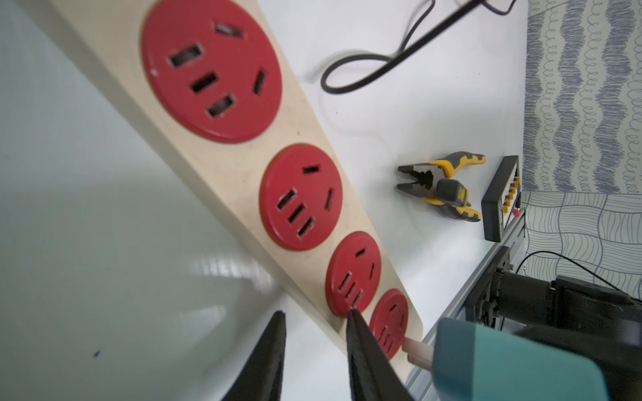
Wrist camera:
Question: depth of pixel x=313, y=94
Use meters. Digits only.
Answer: 0.119

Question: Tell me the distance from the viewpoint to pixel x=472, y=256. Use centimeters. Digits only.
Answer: 30.9

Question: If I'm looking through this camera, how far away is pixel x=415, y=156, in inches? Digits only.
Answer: 7.6

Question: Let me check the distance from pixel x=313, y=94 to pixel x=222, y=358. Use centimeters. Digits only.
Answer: 12.3

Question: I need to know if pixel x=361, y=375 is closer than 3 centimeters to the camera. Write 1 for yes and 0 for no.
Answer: 0

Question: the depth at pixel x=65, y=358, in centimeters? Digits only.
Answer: 6.6

